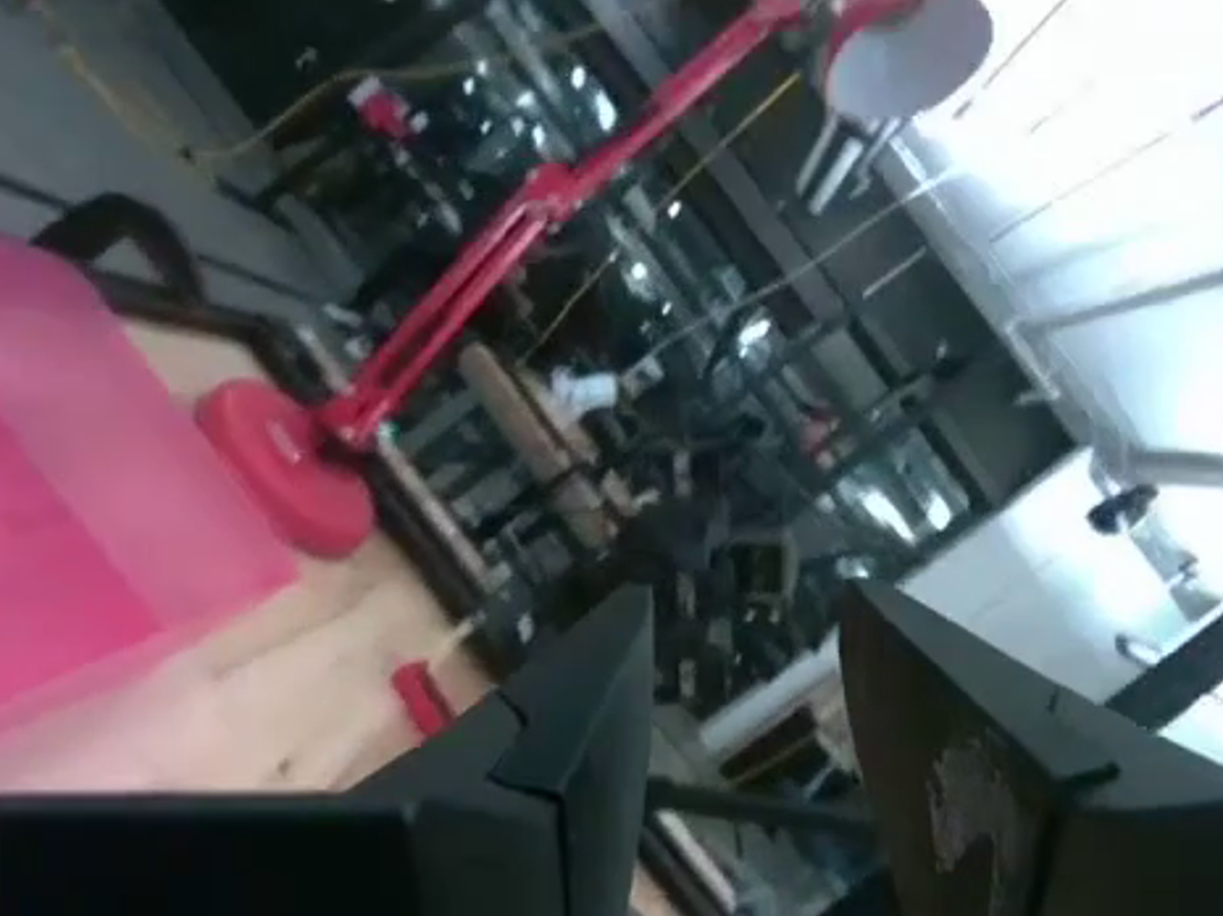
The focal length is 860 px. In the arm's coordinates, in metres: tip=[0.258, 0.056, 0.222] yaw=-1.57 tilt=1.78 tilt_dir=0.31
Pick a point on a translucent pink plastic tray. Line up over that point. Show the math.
Translucent pink plastic tray: at (51, 533)
Going straight down, the gripper lands: below the image
Gap right in the image ~ -0.173 m
Gap up in the image ~ 0.266 m
Image right, in the arm's axes = (cos(yaw), sin(yaw)) = (cos(-1.57), sin(-1.57)) = (0.001, -1.000)
Image up, in the arm's axes = (-sin(yaw), cos(yaw)) = (1.000, 0.001)
Move = gap right * image right + gap up * image up = -0.173 * (0.001, -1.000) + 0.266 * (1.000, 0.001) = (0.266, 0.173) m
Goal = tip + move = (0.258, 0.056) + (0.266, 0.173) = (0.524, 0.229) m
Distance to move = sqrt(0.266**2 + 0.173**2) = 0.317 m
Lined up before moving (within 0.02 m)? 0.317 >= 0.02, so no
